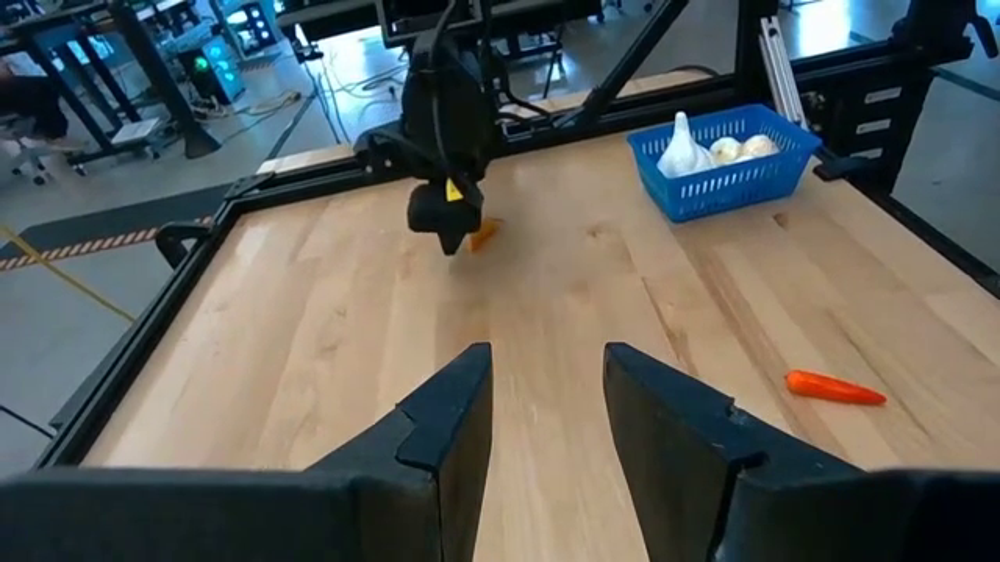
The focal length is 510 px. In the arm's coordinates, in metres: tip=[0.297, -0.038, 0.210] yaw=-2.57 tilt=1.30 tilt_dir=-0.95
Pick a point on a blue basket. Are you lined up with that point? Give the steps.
Blue basket: pixel (735, 186)
Where the gripper would land if lowered vertically: below the image
Gap right in the image ≈ 0.180 m
Gap up in the image ≈ 0.366 m
Image right, in the arm's axes = (cos(yaw), sin(yaw)) = (cos(-2.57), sin(-2.57)) = (-0.841, -0.541)
Image up, in the arm's axes = (-sin(yaw), cos(yaw)) = (0.541, -0.841)
Move = gap right · image right + gap up · image up = 0.180 · (-0.841, -0.541) + 0.366 · (0.541, -0.841) = (0.047, -0.405) m
Target = tip + move = (0.297, -0.038) + (0.047, -0.405) = (0.344, -0.443) m
Distance to move = √(0.047² + (-0.405)²) = 0.408 m
Lined up (within 0.02 m)? 0.408 ≥ 0.02, so no
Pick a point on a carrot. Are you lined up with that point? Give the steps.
Carrot: pixel (814, 384)
Where the gripper would land if lowered vertically: below the image
Gap right in the image ≈ 0.155 m
Gap up in the image ≈ 0.148 m
Image right, in the arm's axes = (cos(yaw), sin(yaw)) = (cos(-2.57), sin(-2.57)) = (-0.841, -0.541)
Image up, in the arm's axes = (-sin(yaw), cos(yaw)) = (0.541, -0.841)
Move = gap right · image right + gap up · image up = 0.155 · (-0.841, -0.541) + 0.148 · (0.541, -0.841) = (-0.050, -0.208) m
Target = tip + move = (0.297, -0.038) + (-0.050, -0.208) = (0.247, -0.246) m
Distance to move = √((-0.050)² + (-0.208)²) = 0.214 m
Lined up (within 0.02 m)? 0.214 ≥ 0.02, so no
